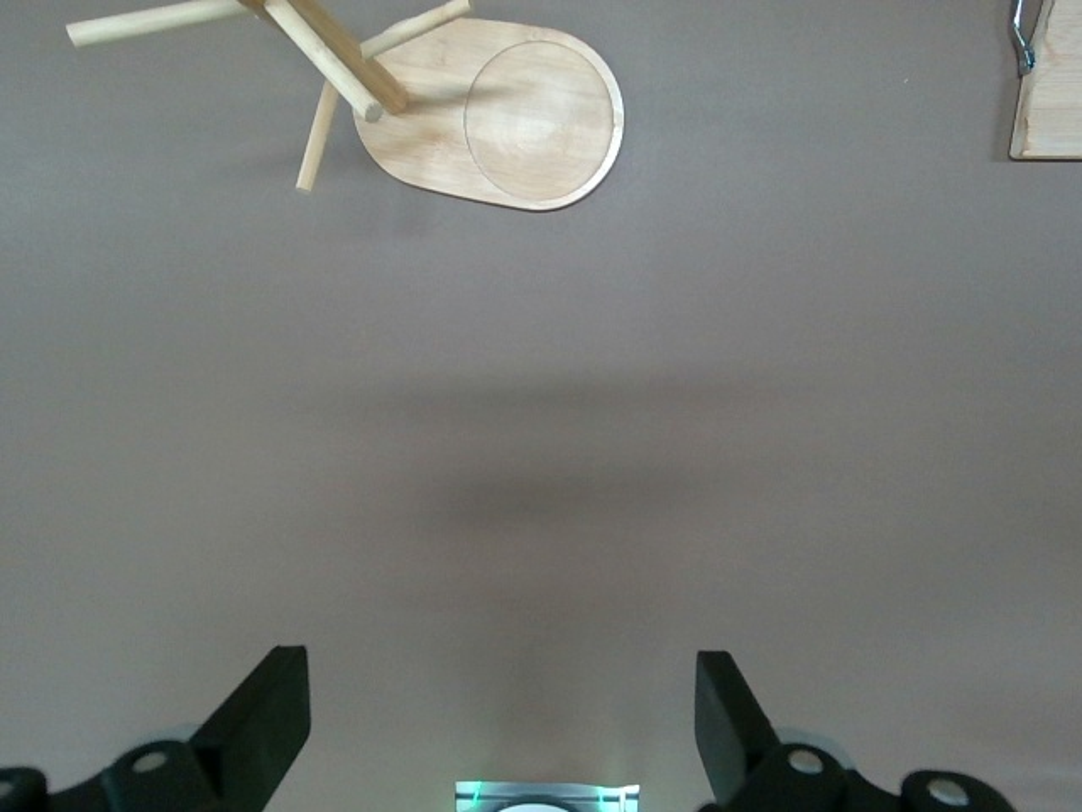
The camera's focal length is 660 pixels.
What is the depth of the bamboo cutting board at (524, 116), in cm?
52.5
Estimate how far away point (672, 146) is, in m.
0.528
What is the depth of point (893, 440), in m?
0.586
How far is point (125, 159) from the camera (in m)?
0.540
